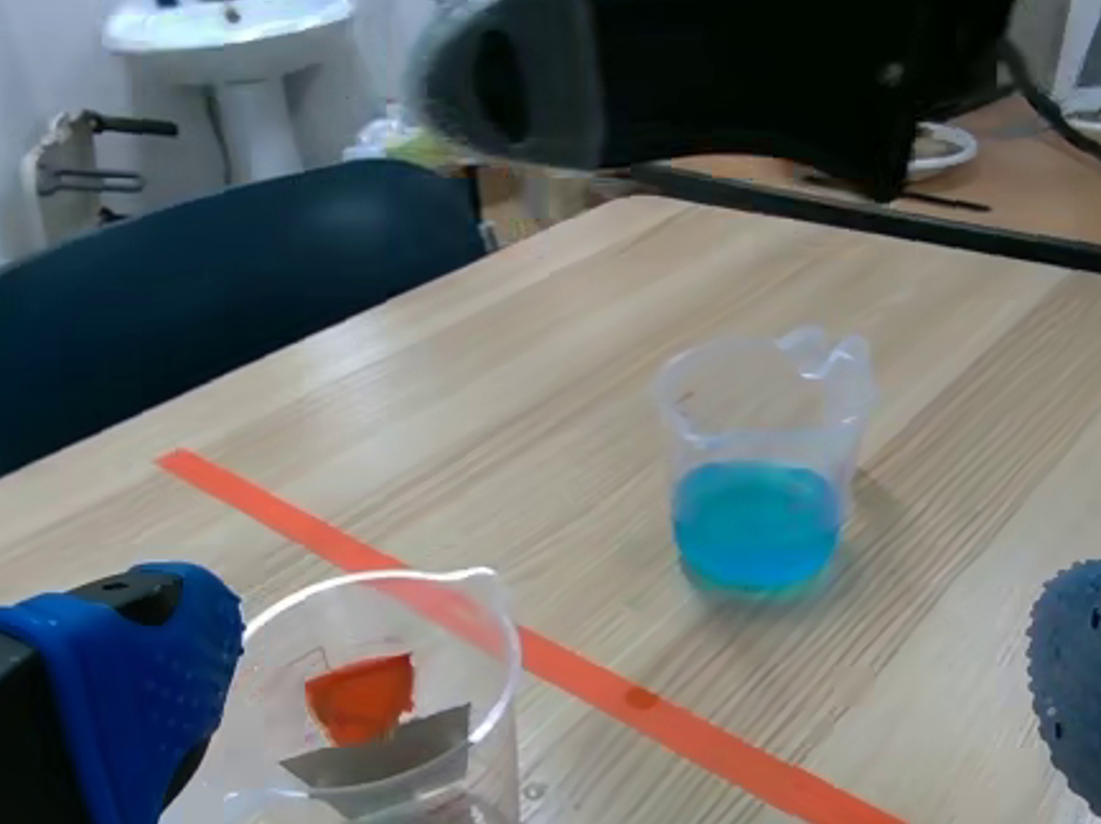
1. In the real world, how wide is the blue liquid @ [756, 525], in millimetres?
About 72 millimetres across.
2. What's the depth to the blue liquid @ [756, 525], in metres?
Looks like 0.423 metres.
